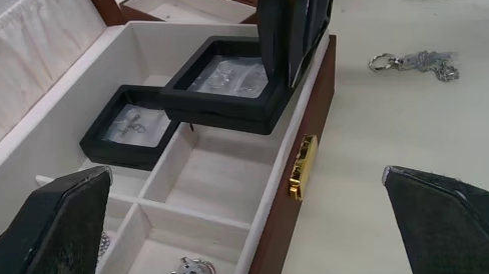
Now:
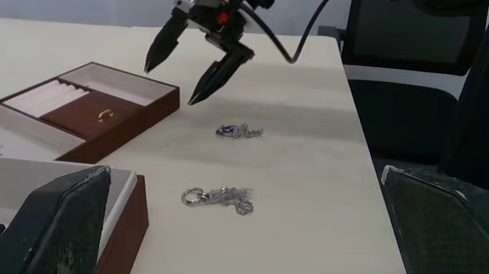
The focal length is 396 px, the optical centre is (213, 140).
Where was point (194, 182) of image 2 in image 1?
[384, 48]
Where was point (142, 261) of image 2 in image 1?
[332, 127]
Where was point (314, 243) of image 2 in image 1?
out of view
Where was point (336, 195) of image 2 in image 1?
out of view
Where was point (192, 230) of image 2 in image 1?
[385, 97]
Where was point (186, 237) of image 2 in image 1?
[379, 104]
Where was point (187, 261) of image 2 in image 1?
[383, 128]
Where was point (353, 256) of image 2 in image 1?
out of view
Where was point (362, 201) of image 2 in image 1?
out of view
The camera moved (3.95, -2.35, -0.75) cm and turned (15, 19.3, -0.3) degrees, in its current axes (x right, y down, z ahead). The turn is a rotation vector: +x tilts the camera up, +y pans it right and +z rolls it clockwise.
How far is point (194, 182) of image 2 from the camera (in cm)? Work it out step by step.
In image 1: (384, 48)
Lens distortion: small
Without the rotation = (384, 48) rotated by (-15, -19.3, 0.3) degrees = (238, 158)
Parallax in x = 238 - 194 = 44 px
Pixels from centre = 238 - 213 = 25 px
Depth = (focal length * move right - pixels from centre * move ahead) / parallax = (396 * 3.95 - 25 * (-0.75)) / 44 = (1564.2 - (-18.75)) / 44 = 1582.95 / 44 = 36.0 cm
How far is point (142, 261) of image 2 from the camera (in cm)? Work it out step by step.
In image 1: (332, 127)
Lens distortion: small
Without the rotation = (332, 127) rotated by (-15, -19.3, 0.3) degrees = (195, 232)
Parallax in x = 195 - 142 = 53 px
Pixels from centre = 195 - 213 = -18 px
Depth = (focal length * move right - pixels from centre * move ahead) / parallax = (396 * 3.95 - (-18) * (-0.75)) / 53 = (1564.2 - 13.5) / 53 = 1550.7 / 53 = 29.3 cm
